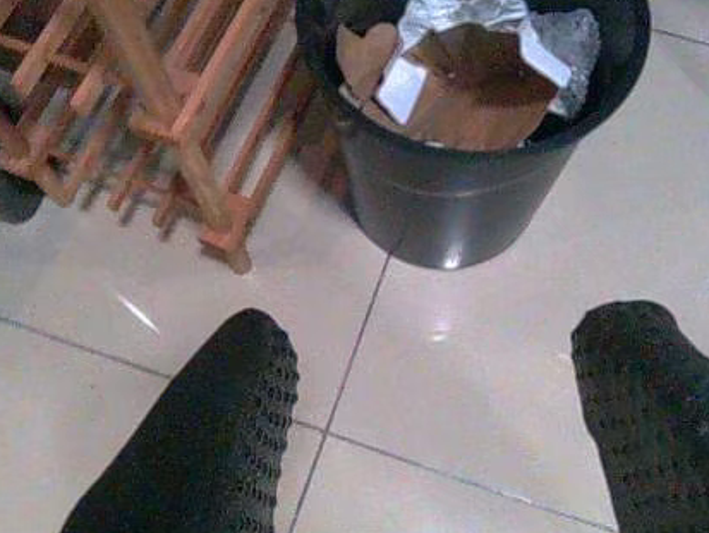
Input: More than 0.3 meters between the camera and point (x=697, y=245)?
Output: yep
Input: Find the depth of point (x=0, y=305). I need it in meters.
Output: about 0.738 meters
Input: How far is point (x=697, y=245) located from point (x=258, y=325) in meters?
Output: about 0.737 meters
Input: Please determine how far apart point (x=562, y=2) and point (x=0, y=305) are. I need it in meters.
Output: about 0.622 meters
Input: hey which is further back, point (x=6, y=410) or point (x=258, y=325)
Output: point (x=6, y=410)
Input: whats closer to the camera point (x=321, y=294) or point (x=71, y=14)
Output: point (x=71, y=14)
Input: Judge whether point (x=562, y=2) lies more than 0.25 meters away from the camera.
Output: yep
